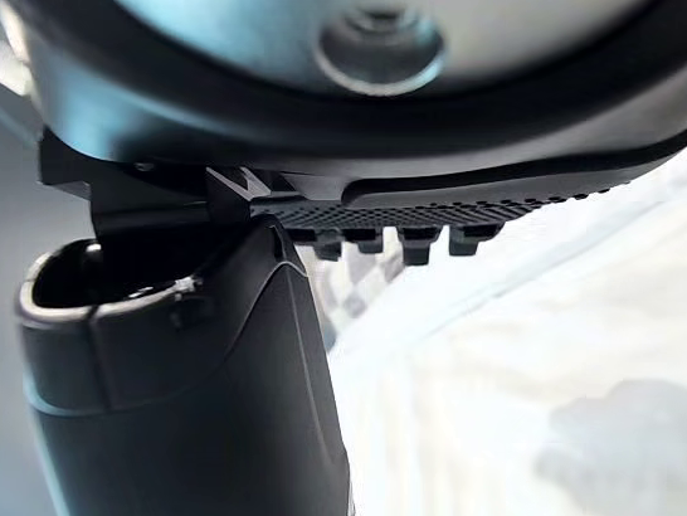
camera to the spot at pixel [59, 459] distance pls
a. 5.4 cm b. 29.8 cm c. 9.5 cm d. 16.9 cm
a
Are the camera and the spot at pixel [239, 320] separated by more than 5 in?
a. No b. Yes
a
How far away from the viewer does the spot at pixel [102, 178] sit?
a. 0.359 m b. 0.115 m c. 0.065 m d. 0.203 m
c
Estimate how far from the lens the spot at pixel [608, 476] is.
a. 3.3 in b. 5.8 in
b
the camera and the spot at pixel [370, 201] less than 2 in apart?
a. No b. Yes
a
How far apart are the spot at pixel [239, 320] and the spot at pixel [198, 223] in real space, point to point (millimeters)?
18 mm
